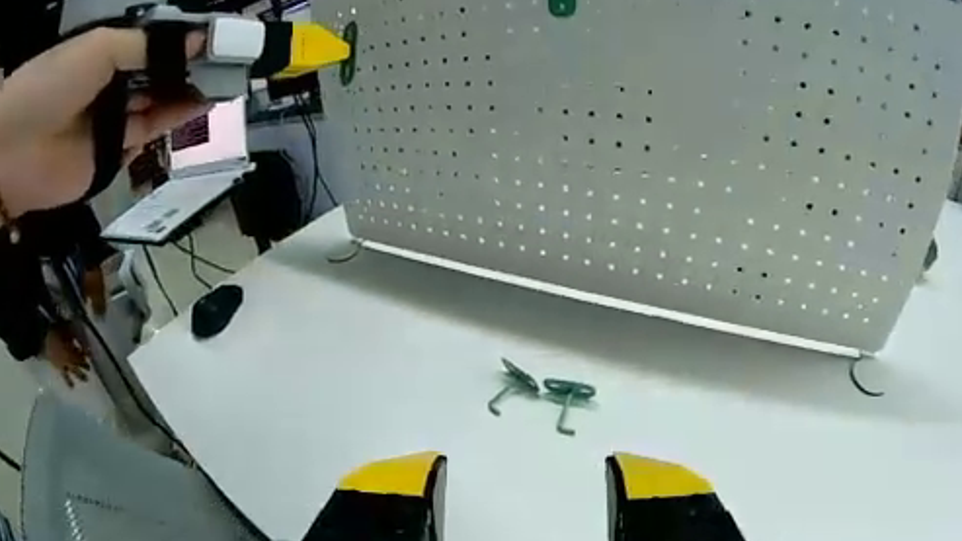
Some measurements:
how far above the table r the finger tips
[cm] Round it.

16 cm

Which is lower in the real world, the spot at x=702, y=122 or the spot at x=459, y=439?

the spot at x=459, y=439

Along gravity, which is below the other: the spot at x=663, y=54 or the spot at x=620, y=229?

the spot at x=620, y=229

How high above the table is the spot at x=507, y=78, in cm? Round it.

23 cm

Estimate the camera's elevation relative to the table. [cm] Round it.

28 cm

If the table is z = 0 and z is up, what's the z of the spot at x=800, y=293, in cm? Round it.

6 cm

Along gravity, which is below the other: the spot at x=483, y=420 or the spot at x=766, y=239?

the spot at x=483, y=420

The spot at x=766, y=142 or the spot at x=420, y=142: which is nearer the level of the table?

the spot at x=420, y=142

